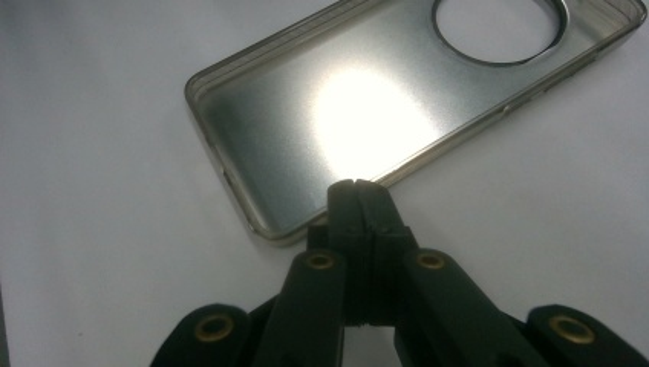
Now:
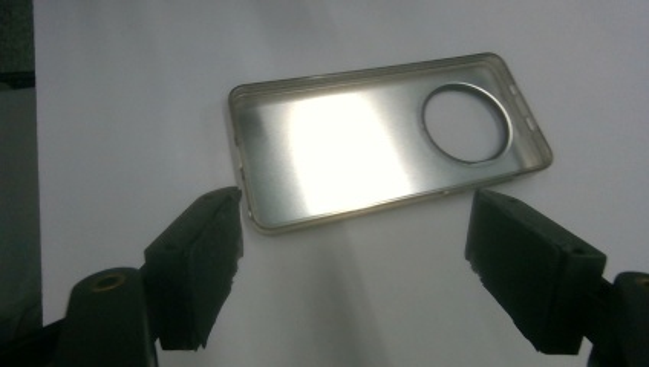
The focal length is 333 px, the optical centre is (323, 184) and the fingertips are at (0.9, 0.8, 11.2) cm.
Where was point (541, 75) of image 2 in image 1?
out of view
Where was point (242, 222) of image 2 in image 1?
[248, 240]
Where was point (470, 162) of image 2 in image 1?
[524, 61]
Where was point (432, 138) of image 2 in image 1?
[459, 50]
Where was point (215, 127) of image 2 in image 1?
[182, 134]
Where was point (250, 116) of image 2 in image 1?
[221, 108]
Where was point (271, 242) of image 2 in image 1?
[289, 253]
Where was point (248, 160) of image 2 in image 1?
[231, 160]
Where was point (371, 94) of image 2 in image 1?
[362, 28]
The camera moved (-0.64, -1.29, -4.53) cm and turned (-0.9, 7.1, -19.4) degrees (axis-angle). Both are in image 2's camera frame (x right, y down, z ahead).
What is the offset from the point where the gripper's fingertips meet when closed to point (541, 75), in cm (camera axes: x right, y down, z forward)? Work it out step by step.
Same point in image 1: out of view, so can't triangulate
Estimated depth ≈ 22.4 cm
Right of the camera ≈ 14.8 cm
Down from the camera ≈ -7.4 cm
Offset = (right, down, depth) - fingertips = (14.8, -7.4, 22.4) - (0.9, 0.8, 11.2) = (13.9, -8.2, 11.2) cm
Is that point where the fingertips would close? no
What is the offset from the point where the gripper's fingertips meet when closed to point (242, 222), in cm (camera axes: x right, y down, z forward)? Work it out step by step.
Same point in image 1: (248, 240)
Lens distortion: small
Corrected for the turn = (248, 240) rotated by (0.9, -7.1, 19.4) degrees = (190, 201)
Parallax in x = 190 - 242 = -52 px
Pixels from centre = 190 - 323 = -133 px
Depth = (focal length × move right - pixels from centre × move ahead) / parallax = (333 × (-0.64) - (-133) × (-4.53)) / (-52) = (-213.12 - 602.49) / (-52) = -815.61 / (-52) = 15.7 cm
Right of the camera = (x - centre x) × depth / focal length = (242 - 323) × 15.7 / 333 = -3.8 cm
Down from the camera = (y - centre y) × depth / focal length = (222 - 184) × 15.7 / 333 = 1.8 cm
Offset = (right, down, depth) - fingertips = (-3.8, 1.8, 15.7) - (0.9, 0.8, 11.2) = (-4.7, 1.0, 4.5) cm
Is that point where the fingertips would close? no
